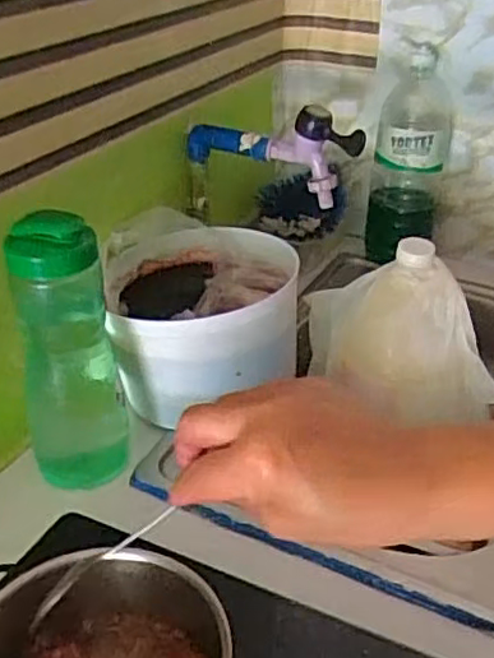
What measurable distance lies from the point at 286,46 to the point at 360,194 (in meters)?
0.224

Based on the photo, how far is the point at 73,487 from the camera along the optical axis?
0.703 metres

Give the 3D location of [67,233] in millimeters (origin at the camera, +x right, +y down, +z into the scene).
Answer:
(-139, -74, 586)

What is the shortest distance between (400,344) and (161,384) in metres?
0.251

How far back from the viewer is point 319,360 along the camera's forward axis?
2.711 feet

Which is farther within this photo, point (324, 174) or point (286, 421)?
point (324, 174)

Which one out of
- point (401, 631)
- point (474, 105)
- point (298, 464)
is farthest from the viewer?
point (474, 105)

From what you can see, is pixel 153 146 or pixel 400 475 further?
pixel 153 146

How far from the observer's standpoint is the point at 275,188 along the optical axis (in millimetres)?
966

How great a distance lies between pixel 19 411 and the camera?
0.724m

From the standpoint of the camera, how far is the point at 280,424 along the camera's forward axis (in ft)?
1.178

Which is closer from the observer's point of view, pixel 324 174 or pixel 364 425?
pixel 364 425

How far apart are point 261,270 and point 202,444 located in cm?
41.1

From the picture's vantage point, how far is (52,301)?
63.9 centimetres

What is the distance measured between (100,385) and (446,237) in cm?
54.8

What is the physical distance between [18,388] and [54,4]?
0.349 metres

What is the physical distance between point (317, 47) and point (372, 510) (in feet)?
2.655

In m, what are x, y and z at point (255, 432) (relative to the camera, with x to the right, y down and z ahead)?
(0.004, 0.049, 0.356)

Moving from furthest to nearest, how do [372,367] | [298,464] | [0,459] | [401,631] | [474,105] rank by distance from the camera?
[474,105] > [372,367] > [0,459] > [401,631] > [298,464]

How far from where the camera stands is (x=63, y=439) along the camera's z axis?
2.407 feet

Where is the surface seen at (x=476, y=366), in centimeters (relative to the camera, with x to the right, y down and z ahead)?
(24.1, 4.0, 77.9)

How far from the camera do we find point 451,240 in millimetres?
1047

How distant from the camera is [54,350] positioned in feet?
2.094
